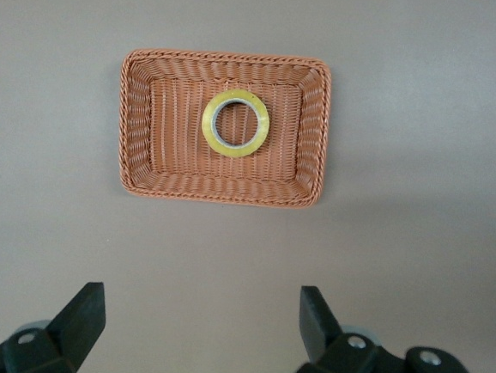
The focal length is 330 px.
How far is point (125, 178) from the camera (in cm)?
57.6
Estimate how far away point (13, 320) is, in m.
0.689
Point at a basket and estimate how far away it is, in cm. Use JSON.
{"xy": [137, 122], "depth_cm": 59.4}
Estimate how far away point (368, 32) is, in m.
0.576
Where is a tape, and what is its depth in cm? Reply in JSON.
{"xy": [236, 124], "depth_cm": 60.8}
